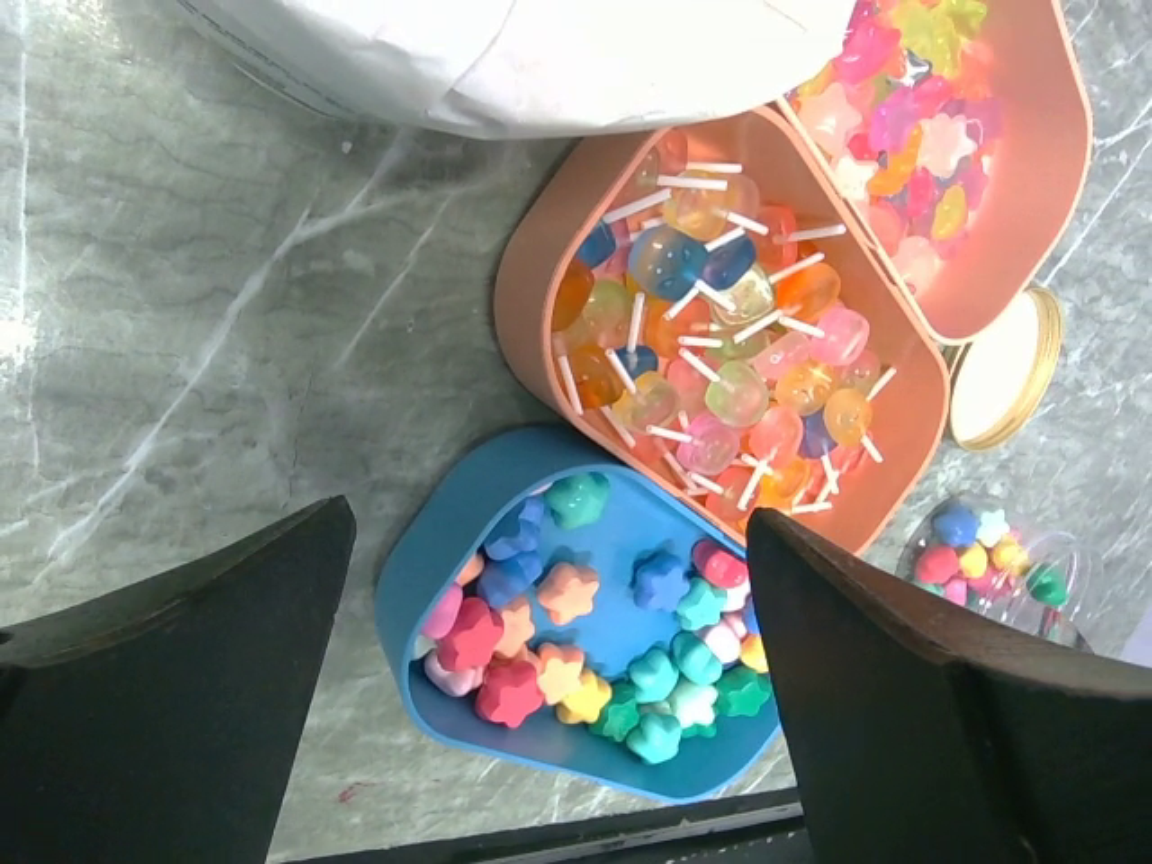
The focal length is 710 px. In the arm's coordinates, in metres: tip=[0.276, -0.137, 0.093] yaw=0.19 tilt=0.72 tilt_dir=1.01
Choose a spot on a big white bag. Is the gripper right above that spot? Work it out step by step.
Big white bag: pixel (465, 67)
Spot straight below the gripper: (416, 407)
Offset right in the picture ≈ -0.026 m (measured in the arm's xy plane; from this camera angle, the point appears right of the landing spot)
Offset up in the picture ≈ 0.081 m
Picture right, in the arm's axes = (cos(yaw), sin(yaw)) = (cos(0.19), sin(0.19)) = (0.982, 0.189)
Picture up, in the arm's axes = (-sin(yaw), cos(yaw)) = (-0.189, 0.982)
Move = offset right × picture right + offset up × picture up = -0.026 × (0.982, 0.189) + 0.081 × (-0.189, 0.982) = (-0.041, 0.075) m
New position = tip + move = (0.276, -0.137) + (-0.041, 0.075) = (0.235, -0.062) m
Length of the move = √((-0.041)² + 0.075²) = 0.085 m
Lined up (within 0.02 m)? 0.085 ≥ 0.02, so no
